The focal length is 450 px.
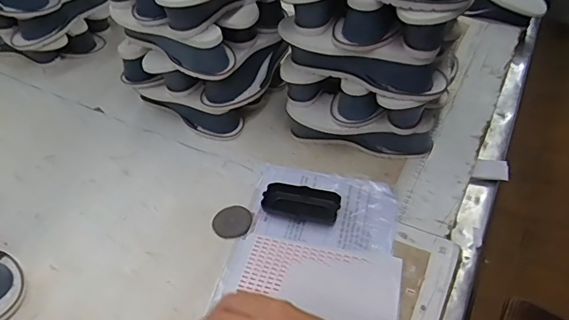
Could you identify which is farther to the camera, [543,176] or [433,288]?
[543,176]

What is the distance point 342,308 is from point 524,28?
0.809 m

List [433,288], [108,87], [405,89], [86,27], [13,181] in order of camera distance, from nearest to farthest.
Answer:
[433,288] → [405,89] → [13,181] → [108,87] → [86,27]

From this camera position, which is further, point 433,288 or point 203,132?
point 203,132

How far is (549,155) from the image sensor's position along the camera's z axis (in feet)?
5.979

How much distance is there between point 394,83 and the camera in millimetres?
629

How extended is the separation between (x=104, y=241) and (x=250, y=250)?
8.51 inches

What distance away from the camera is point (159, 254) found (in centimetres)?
62.4

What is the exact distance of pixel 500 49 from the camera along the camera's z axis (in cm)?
92.5

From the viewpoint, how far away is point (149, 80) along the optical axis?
2.605 ft

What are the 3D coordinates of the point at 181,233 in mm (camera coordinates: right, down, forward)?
(-150, 107, 647)

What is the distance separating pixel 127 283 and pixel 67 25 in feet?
2.091

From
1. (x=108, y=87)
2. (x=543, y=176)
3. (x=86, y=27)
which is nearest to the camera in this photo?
(x=108, y=87)

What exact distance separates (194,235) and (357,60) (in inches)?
13.36

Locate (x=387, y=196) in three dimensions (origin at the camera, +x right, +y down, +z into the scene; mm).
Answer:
(153, 54, 662)

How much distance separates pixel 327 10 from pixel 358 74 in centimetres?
10.2

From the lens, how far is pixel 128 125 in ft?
2.722

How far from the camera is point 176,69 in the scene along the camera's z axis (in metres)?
0.718

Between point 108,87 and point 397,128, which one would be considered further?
point 108,87

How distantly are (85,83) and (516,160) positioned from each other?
165.9 centimetres

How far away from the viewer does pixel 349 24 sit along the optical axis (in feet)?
2.010

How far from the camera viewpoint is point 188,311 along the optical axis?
0.555 metres

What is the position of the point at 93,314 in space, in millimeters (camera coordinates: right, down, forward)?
(-242, 195, 566)
